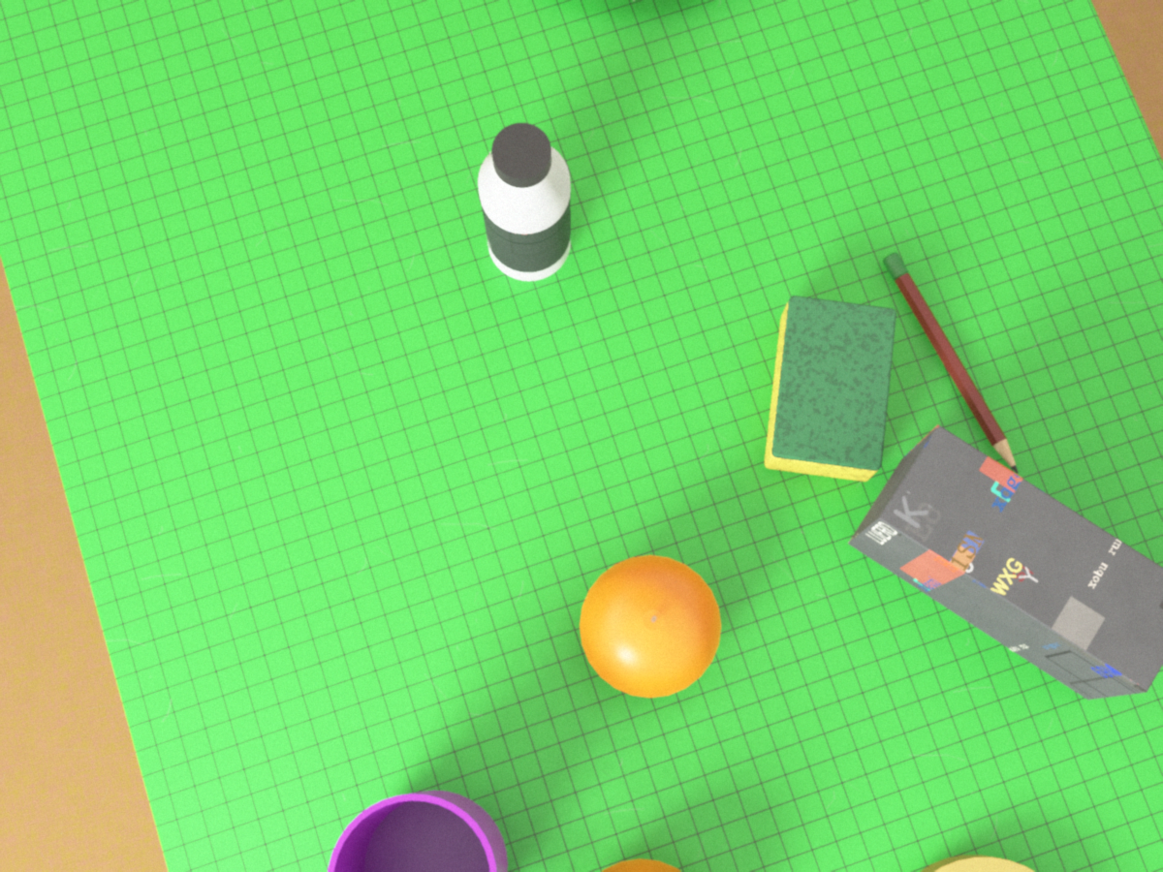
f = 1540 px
How far from the camera would you say the pencil seen at column 949, row 357 is? Measure in millimetres.
Answer:
The camera is 877 mm from the pencil seen at column 949, row 357.
How far from the camera would you say the sponge seen at column 831, row 389 is? Measure in millimetres.
Answer:
The camera is 844 mm from the sponge seen at column 831, row 389.
How far from the camera would you say the box seen at column 1020, row 567 is? Measure in millimetres.
Answer:
The camera is 770 mm from the box seen at column 1020, row 567.
How far from the camera would you say the bottle seen at column 525, row 202 is? Measure in millimetres.
Answer:
The camera is 790 mm from the bottle seen at column 525, row 202.
How far from the camera would you say the spot at pixel column 135, row 219 is? Measure in millimetres.
Answer:
The camera is 903 mm from the spot at pixel column 135, row 219.
How far from the camera would you say the spot at pixel column 1082, row 680 is? Measure in millimetres.
Answer:
The camera is 815 mm from the spot at pixel column 1082, row 680.
